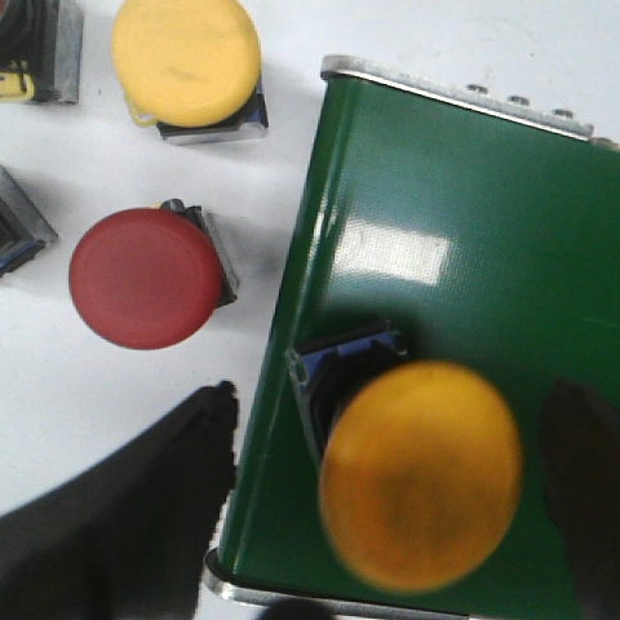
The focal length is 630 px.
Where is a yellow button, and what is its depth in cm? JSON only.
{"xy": [186, 54], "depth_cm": 16.7}
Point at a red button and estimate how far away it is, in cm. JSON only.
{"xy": [146, 270], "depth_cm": 16.8}
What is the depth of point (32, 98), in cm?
20.8
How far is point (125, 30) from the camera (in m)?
0.164
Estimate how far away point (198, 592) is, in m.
0.104
